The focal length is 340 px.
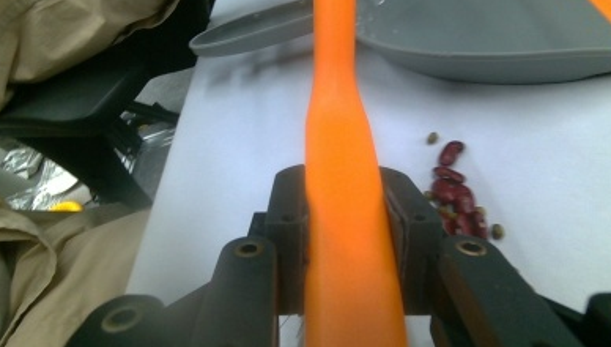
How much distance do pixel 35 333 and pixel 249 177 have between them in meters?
0.197

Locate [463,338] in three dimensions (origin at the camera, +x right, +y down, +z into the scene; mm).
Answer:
(28, 29, 60)

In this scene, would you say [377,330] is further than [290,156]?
No

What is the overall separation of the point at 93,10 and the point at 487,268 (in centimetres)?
30.5

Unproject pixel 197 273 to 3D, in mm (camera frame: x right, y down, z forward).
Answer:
(-54, 50, 172)

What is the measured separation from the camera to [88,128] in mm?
265

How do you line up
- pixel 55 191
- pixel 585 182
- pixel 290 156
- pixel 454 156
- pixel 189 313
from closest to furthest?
1. pixel 189 313
2. pixel 585 182
3. pixel 454 156
4. pixel 290 156
5. pixel 55 191

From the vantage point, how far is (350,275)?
0.071 m

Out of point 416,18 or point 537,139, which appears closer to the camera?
point 537,139

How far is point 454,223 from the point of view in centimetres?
14.2

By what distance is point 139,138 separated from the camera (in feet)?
4.802

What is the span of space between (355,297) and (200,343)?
0.108 ft

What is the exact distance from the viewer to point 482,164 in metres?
0.155

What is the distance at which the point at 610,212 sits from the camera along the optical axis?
0.414 feet

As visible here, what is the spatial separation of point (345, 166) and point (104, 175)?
42.7cm

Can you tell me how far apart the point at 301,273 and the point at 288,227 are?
11 millimetres

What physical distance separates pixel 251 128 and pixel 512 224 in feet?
0.516

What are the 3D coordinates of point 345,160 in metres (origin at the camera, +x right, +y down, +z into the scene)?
(0.009, -0.003, 0.079)

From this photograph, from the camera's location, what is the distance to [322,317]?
68mm

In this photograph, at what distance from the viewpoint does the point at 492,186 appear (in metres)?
0.147

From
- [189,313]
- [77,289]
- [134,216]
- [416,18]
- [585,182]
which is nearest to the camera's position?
[189,313]

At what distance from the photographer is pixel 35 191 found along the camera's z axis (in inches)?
62.95

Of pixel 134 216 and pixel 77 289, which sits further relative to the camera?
pixel 134 216
